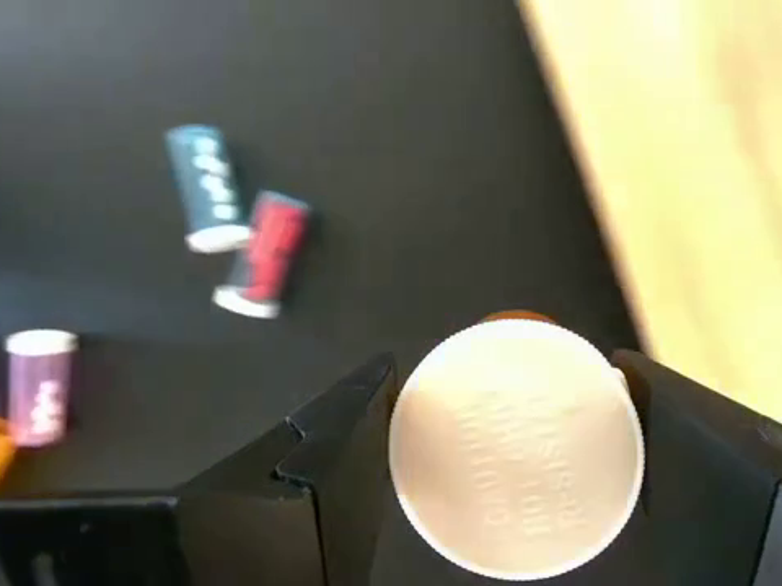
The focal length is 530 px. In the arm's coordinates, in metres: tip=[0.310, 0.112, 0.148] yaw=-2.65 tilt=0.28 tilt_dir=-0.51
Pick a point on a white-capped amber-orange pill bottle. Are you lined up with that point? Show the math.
White-capped amber-orange pill bottle: pixel (517, 448)
Where the gripper would land: (520, 383)
Error right in the picture ≈ 0.001 m
Error up in the picture ≈ -0.006 m
Picture right, in the arm's axes = (cos(yaw), sin(yaw)) = (cos(-2.65), sin(-2.65)) = (-0.882, -0.472)
Picture up, in the arm's axes = (-sin(yaw), cos(yaw)) = (0.472, -0.882)
Move = error right × picture right + error up × picture up = 0.001 × (-0.882, -0.472) + (-0.006) × (0.472, -0.882) = (-0.004, 0.005) m
Target = tip + move = (0.310, 0.112) + (-0.004, 0.005) = (0.306, 0.117) m
Distance to move = √((-0.004)² + 0.005²) = 0.006 m
Lined up (within 0.02 m)? 0.006 < 0.02, so yes
